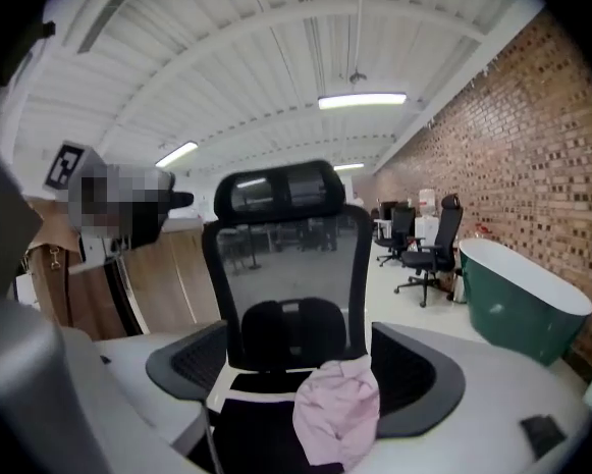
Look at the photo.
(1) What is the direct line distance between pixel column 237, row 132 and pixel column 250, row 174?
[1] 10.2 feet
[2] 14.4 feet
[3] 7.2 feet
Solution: [1] 10.2 feet
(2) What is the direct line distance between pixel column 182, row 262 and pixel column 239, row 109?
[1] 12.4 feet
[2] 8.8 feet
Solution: [2] 8.8 feet
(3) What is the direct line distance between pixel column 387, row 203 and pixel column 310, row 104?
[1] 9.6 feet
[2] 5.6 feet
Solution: [1] 9.6 feet
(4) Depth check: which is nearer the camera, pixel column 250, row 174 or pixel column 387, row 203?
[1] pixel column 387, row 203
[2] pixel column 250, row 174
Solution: [2] pixel column 250, row 174
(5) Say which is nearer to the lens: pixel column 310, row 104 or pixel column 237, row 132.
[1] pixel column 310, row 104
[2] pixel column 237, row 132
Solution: [1] pixel column 310, row 104
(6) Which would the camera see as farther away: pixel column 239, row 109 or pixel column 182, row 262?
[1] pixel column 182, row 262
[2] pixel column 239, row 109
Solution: [2] pixel column 239, row 109
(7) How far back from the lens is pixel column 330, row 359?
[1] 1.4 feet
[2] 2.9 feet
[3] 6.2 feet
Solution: [1] 1.4 feet
